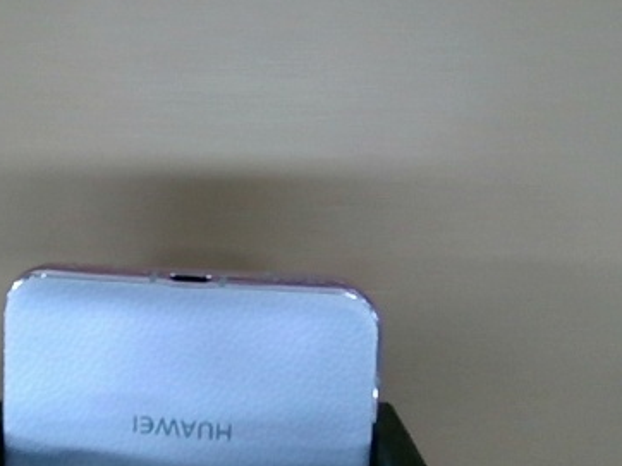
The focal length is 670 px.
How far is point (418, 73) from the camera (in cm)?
21.5
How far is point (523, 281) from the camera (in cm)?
22.0
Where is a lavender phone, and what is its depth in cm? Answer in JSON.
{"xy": [188, 413], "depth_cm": 13.1}
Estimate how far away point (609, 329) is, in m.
0.220
